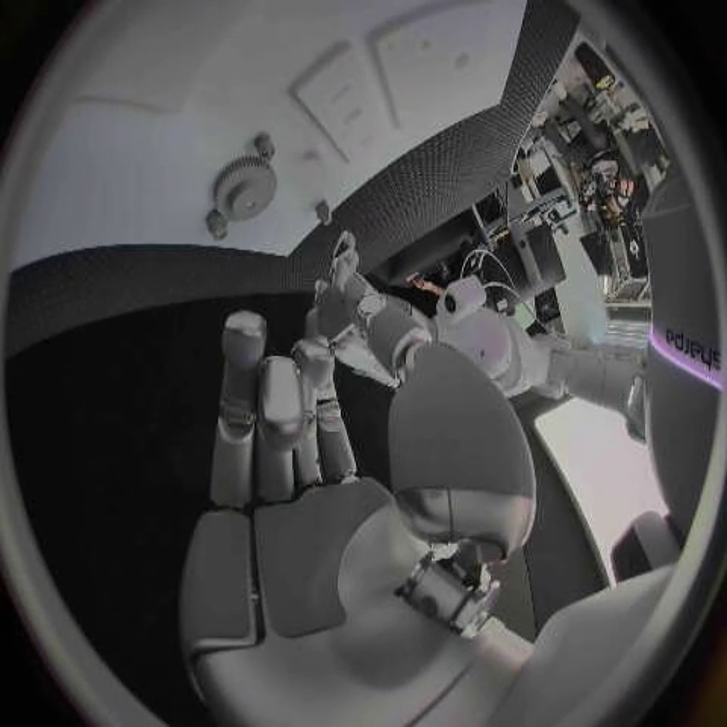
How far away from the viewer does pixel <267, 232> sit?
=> 23.6 cm.
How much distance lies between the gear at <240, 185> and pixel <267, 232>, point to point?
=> 10.7 cm.
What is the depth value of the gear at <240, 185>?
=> 13.2 cm.
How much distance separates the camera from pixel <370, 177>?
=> 24.7 cm.
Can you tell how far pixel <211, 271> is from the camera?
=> 22.7 cm.
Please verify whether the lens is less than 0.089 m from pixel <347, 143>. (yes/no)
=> No.
